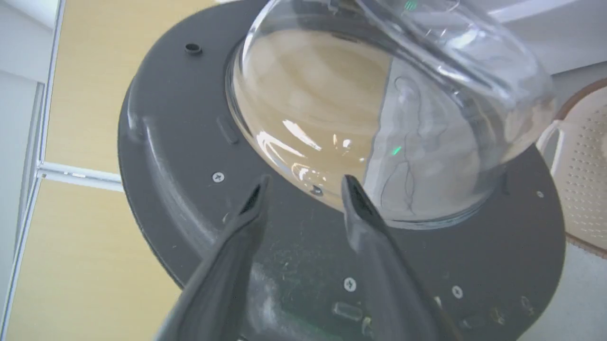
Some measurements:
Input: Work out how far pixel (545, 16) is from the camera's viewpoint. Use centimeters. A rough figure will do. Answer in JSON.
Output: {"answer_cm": 26}
